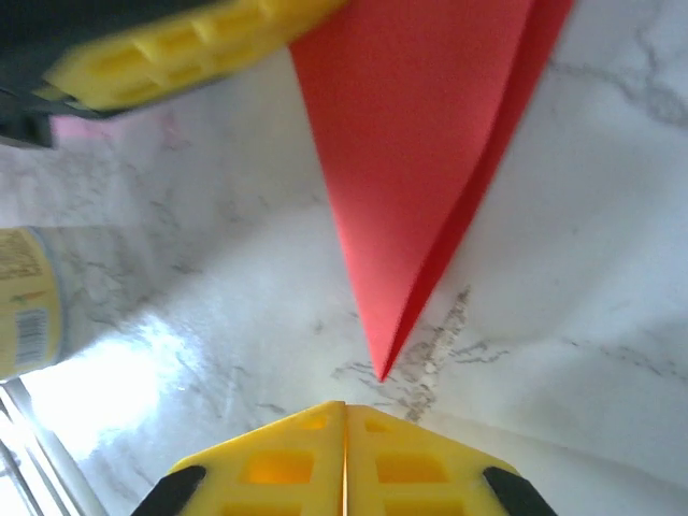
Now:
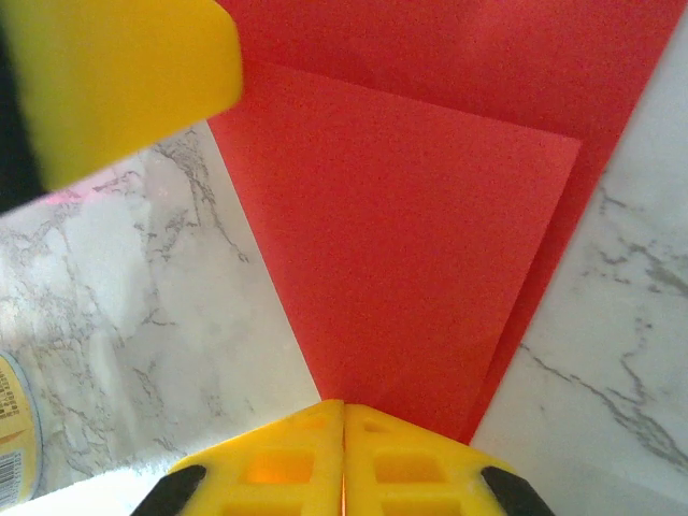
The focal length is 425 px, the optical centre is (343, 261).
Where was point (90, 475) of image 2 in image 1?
[111, 324]
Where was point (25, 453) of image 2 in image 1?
[49, 312]
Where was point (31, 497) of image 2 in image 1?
[56, 360]
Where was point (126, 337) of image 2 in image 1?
[142, 171]
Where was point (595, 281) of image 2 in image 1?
out of view
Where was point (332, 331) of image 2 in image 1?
[346, 90]
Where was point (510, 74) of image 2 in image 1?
out of view
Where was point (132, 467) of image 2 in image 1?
[150, 301]
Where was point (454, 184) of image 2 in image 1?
out of view
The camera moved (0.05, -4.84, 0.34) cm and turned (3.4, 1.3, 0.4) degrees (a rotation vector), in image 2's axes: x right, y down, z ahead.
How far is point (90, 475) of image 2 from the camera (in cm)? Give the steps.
In image 1: (111, 324)
Lens distortion: small
Corrected for the turn = (111, 324) rotated by (-3.4, -1.3, -0.4) degrees = (96, 353)
Disparity in y = 353 - 475 = -122 px
Pixels from centre = 353 - 261 = 92 px
Depth = (focal length * move down - pixels from centre * move ahead) / disparity = (425 * (-4.84) - 92 * 0.34) / (-122) = (-2057 - 31.28) / (-122) = -2088.28 / (-122) = 17.1 cm
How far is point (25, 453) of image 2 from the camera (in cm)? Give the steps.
In image 1: (49, 312)
Lens distortion: small
Corrected for the turn = (49, 312) rotated by (-3.4, -1.3, -0.4) degrees = (32, 341)
Disparity in y = 341 - 453 = -112 px
Pixels from centre = 341 - 261 = 80 px
Depth = (focal length * move down - pixels from centre * move ahead) / disparity = (425 * (-4.84) - 80 * 0.34) / (-112) = (-2057 - 27.2) / (-112) = -2084.2 / (-112) = 18.6 cm
